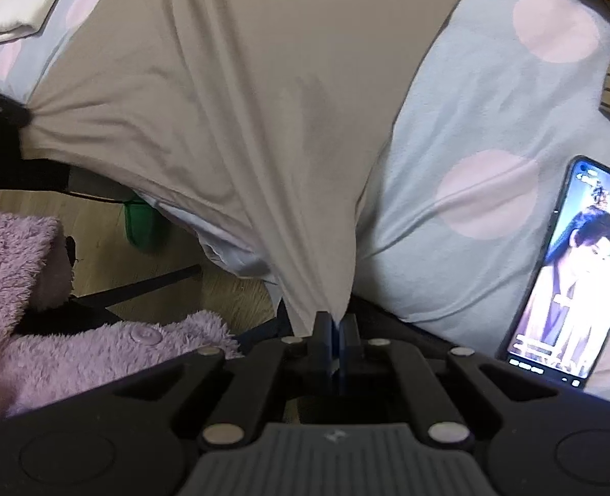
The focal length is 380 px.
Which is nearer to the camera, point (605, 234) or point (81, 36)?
point (605, 234)

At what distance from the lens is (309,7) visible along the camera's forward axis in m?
0.26

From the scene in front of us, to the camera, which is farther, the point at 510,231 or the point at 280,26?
the point at 280,26

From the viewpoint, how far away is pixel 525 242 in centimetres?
22.4

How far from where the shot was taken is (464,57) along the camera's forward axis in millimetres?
231

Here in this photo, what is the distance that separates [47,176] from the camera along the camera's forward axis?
1.382 feet

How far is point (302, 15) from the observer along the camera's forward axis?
0.26 meters

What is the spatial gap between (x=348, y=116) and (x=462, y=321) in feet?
0.53

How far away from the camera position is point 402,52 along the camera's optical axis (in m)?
0.24

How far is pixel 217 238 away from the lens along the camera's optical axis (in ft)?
1.02

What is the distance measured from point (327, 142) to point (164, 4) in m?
0.23

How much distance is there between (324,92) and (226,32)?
109 mm

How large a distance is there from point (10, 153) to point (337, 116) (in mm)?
396

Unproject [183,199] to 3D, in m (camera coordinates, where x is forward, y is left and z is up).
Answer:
(0.298, 0.098, 0.038)

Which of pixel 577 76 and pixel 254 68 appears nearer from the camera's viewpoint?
pixel 577 76

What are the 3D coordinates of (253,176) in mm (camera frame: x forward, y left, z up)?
(275, 38, 52)

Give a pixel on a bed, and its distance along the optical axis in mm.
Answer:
(472, 101), 232 mm

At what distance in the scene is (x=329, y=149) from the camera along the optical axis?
259 millimetres

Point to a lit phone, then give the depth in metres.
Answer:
[584, 266], 0.207 metres
